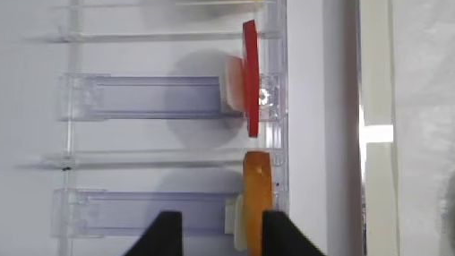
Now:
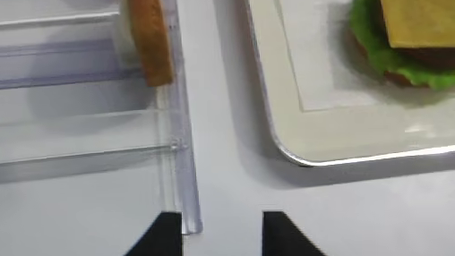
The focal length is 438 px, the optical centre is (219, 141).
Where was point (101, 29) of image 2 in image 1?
[210, 177]
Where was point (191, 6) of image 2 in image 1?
[301, 158]
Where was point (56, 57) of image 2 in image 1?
[168, 206]
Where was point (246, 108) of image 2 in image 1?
out of view
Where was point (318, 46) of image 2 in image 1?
[430, 226]
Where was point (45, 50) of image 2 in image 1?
[157, 197]
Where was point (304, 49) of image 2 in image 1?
[415, 227]
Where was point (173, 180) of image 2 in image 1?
out of view
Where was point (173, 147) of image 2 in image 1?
out of view
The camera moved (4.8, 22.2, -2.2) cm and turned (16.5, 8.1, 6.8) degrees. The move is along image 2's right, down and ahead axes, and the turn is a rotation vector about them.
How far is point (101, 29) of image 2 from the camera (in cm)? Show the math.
Same point in image 1: (210, 177)
Lens distortion: small
Without the rotation = (210, 177) rotated by (-16.5, -8.1, -6.8) degrees = (157, 317)
Parallax in y = 317 − 29 = 288 px
Pixels from centre = 317 − 141 = 176 px
Depth = (focal length × move down − pixels from centre × move ahead) / parallax = (438 × 22.2 − 176 × (-2.2)) / 288 = (9723.6 − (-387.2)) / 288 = 10110.8 / 288 = 35.1 cm
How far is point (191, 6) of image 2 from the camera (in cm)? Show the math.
Same point in image 1: (301, 158)
Lens distortion: small
Without the rotation = (301, 158) rotated by (-16.5, -8.1, -6.8) degrees = (250, 281)
Parallax in y = 281 − 6 = 275 px
Pixels from centre = 281 − 141 = 140 px
Depth = (focal length × move down − pixels from centre × move ahead) / parallax = (438 × 22.2 − 140 × (-2.2)) / 275 = (9723.6 − (-308)) / 275 = 10031.6 / 275 = 36.5 cm
